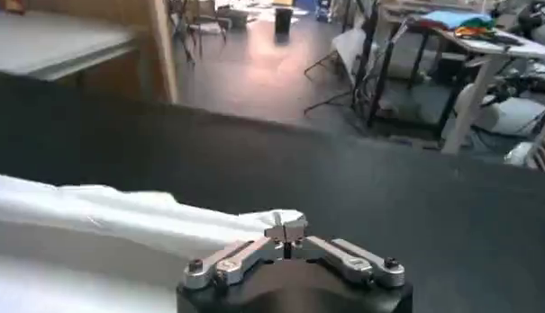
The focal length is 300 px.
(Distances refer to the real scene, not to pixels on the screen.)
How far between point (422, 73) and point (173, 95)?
318.9cm

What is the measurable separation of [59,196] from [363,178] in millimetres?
357

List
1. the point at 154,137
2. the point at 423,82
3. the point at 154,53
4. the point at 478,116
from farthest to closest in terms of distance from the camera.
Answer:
the point at 423,82
the point at 478,116
the point at 154,53
the point at 154,137

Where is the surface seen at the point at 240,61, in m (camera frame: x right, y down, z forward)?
(-0.379, -1.134, 3.522)

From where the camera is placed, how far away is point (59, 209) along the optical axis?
0.893 ft

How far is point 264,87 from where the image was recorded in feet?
9.35

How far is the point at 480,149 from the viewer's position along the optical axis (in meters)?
2.03

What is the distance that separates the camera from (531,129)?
2.17m

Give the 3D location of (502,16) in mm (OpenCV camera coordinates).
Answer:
(1871, -1139, 2394)

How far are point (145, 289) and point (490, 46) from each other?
4.869 ft

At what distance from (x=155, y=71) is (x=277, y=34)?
4.12 meters

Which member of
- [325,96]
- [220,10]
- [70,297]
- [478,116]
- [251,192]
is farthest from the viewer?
[220,10]

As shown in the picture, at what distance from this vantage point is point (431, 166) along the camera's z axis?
1.425ft

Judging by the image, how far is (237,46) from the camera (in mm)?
4051

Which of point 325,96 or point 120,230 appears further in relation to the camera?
point 325,96

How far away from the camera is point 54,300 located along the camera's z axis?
0.23 m

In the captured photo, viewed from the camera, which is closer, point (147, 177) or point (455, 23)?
point (147, 177)

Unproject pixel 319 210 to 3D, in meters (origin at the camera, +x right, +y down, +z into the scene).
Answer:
(0.055, 0.064, 0.345)

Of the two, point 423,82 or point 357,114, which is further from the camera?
point 423,82

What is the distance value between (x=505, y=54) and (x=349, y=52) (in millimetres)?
1926

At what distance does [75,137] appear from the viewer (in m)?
0.44

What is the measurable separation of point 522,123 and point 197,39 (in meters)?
3.78

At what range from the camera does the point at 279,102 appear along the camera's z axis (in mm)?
2575
